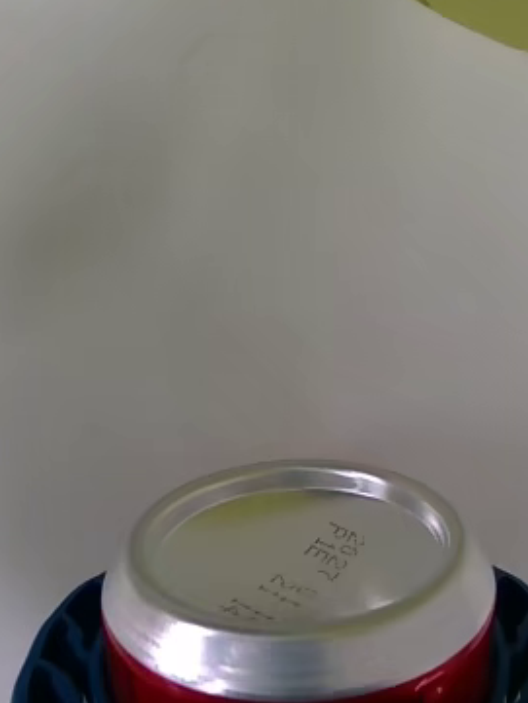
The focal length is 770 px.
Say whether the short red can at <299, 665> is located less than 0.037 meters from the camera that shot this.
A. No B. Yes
A. No

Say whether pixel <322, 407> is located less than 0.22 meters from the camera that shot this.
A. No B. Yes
B. Yes

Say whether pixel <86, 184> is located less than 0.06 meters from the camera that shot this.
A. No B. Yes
A. No

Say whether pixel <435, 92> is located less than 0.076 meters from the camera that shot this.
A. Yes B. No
B. No

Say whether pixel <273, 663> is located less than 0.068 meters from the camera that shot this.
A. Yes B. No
B. No

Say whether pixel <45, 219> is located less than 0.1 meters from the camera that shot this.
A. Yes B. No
B. No

